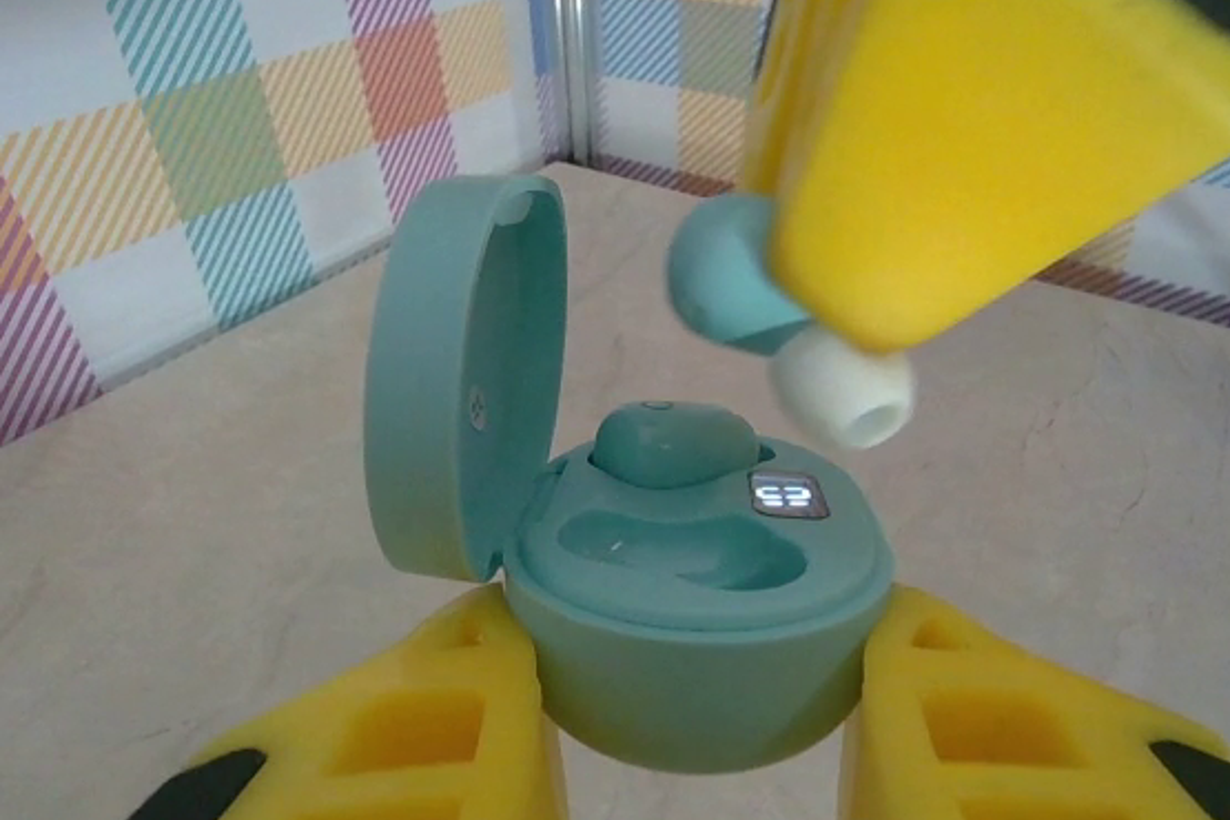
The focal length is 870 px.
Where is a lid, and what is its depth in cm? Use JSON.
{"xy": [459, 222], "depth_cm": 7.2}
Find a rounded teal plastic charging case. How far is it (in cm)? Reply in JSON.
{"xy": [652, 586], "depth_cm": 7.5}
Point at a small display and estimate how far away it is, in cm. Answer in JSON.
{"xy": [781, 493], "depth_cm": 9.8}
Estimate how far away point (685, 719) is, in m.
0.072
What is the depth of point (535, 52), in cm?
87.3
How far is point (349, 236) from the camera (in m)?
0.723
